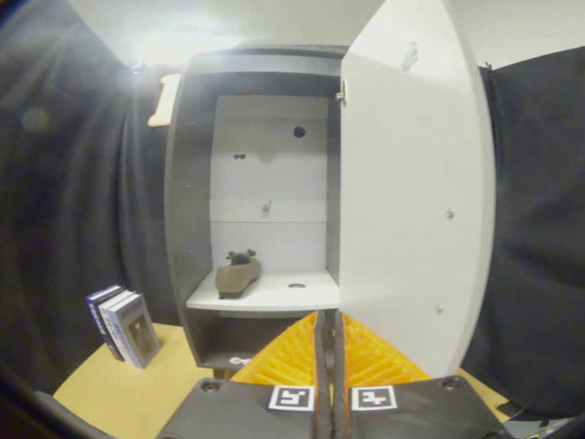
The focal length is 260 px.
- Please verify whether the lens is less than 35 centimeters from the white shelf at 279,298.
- nope
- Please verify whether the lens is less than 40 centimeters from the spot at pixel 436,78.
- yep
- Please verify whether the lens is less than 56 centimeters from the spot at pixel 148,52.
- nope
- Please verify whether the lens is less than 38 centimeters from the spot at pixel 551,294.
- nope
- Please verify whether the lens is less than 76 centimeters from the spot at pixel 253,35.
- nope
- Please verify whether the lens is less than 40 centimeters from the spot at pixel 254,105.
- nope
